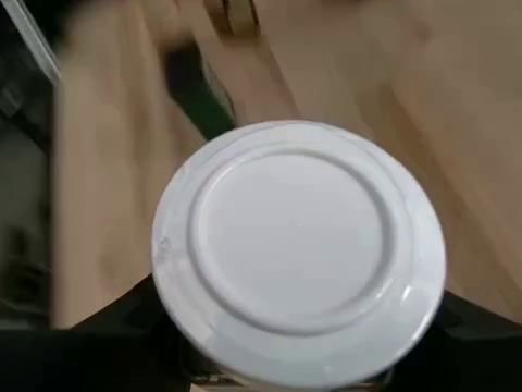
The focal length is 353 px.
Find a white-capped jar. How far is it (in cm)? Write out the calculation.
Pixel: (300, 256)
Opposite edges: (151, 255), (445, 255)
Span in pixels = 445 - 151 = 294 px
Actual span ≈ 5.6 cm
Distance = focal length * actual span / span in pixels = 353 * 5.6 / 294 = 6.7 cm
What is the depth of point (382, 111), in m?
0.290
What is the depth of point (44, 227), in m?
0.374
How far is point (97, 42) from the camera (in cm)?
48.7
